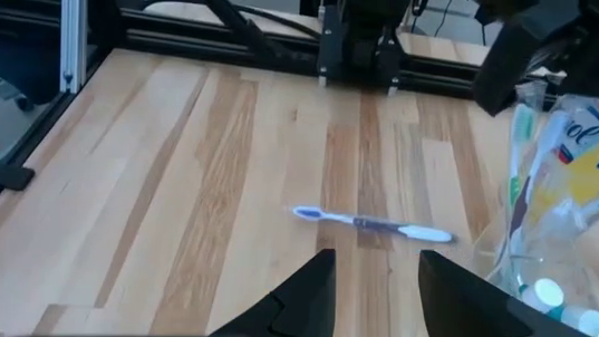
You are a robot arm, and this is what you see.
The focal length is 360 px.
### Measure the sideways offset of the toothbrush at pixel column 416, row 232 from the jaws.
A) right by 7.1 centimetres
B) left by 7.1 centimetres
A)

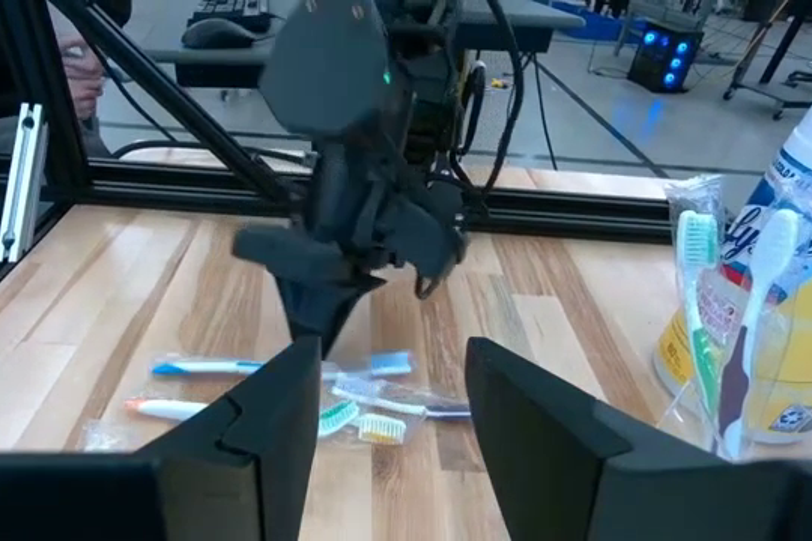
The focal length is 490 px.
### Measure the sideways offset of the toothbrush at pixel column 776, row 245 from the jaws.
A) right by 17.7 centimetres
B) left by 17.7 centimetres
A)

